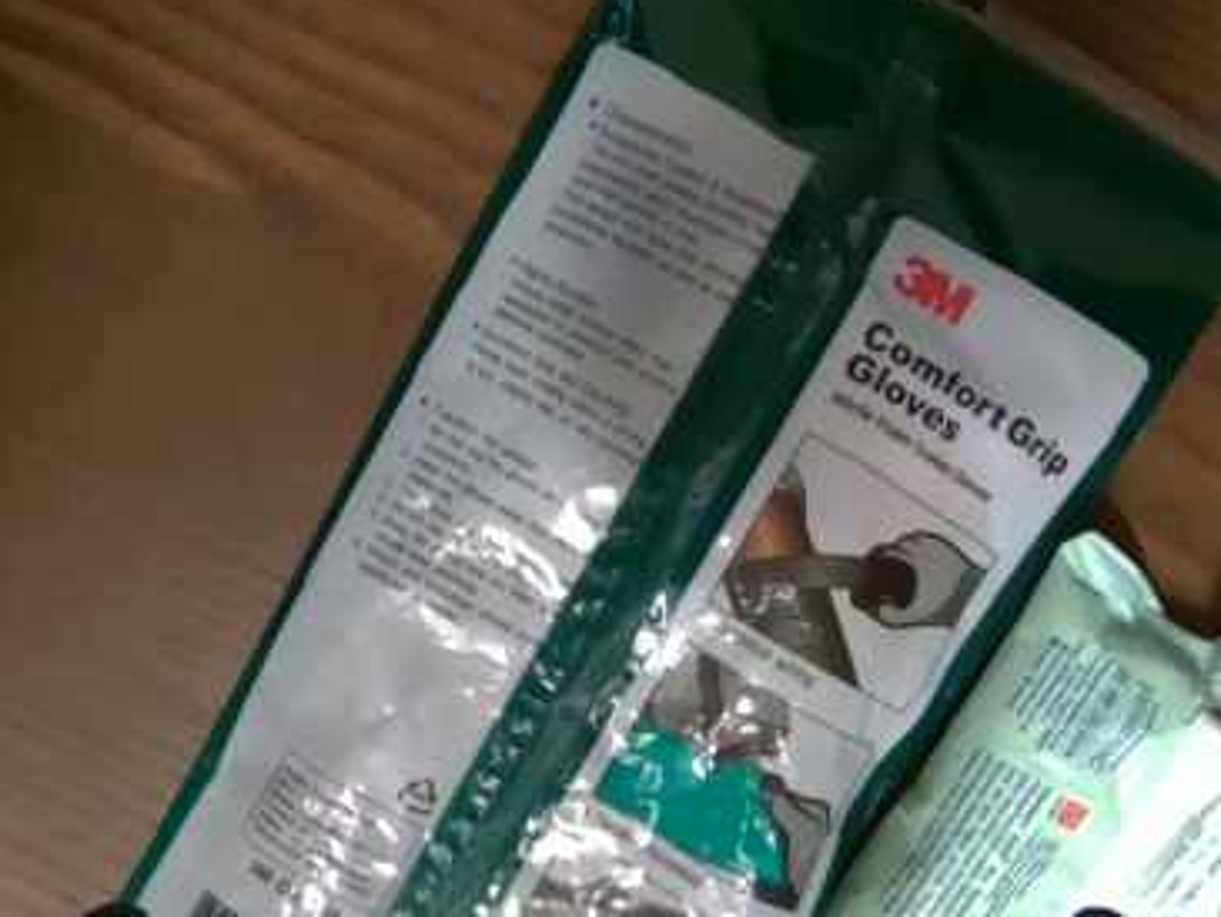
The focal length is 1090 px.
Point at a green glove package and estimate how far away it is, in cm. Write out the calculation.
Position in the image: (848, 262)
Edge pixels: (361, 450), (888, 780)
Apparent size = √((888 - 361)² + (780 - 450)²) = 622 px
Real size ≈ 12.8 cm
Distance = focal length × real size / apparent size = 1090 × 12.8 / 622 = 22.4 cm
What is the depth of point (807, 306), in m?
0.211
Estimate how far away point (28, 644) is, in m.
0.244
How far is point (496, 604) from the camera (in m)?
0.223
